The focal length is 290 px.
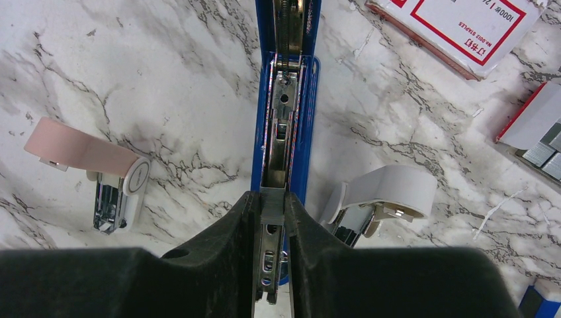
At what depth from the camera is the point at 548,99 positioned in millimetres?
137

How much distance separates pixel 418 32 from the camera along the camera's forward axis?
0.136m

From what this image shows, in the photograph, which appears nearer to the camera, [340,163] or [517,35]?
[517,35]

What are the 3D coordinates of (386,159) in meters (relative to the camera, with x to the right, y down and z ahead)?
(0.063, -0.001, 0.172)

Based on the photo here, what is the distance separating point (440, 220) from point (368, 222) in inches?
2.15

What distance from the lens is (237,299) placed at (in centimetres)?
7.9

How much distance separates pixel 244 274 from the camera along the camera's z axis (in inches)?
3.62

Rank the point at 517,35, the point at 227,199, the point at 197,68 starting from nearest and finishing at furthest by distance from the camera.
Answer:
the point at 517,35, the point at 197,68, the point at 227,199

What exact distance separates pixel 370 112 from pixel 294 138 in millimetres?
52

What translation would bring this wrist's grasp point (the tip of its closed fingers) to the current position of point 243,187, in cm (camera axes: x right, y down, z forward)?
(-2.0, -0.1, 3.8)

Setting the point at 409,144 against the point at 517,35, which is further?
the point at 409,144

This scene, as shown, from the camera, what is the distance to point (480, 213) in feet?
0.576

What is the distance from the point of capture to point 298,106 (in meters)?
0.141

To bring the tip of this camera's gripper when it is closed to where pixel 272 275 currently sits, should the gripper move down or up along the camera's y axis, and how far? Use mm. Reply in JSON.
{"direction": "down", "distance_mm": 46}

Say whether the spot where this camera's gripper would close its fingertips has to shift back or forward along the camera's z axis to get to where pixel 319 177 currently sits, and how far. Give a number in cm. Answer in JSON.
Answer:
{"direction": "forward", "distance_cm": 3.0}

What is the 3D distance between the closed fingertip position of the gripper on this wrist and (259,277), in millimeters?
47

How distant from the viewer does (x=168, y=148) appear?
18.4cm

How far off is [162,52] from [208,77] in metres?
0.030

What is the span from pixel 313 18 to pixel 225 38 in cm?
6.4

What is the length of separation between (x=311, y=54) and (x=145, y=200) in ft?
0.488

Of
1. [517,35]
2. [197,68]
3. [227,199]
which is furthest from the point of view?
[227,199]

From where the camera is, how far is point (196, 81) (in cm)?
17.0

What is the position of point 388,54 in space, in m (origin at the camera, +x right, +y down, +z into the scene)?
(0.057, -0.057, 0.154)

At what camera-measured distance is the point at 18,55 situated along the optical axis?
176 millimetres

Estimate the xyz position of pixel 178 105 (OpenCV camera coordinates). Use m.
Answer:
(-0.063, -0.034, 0.175)

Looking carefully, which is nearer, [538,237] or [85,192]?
[538,237]

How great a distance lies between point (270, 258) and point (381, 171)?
81mm
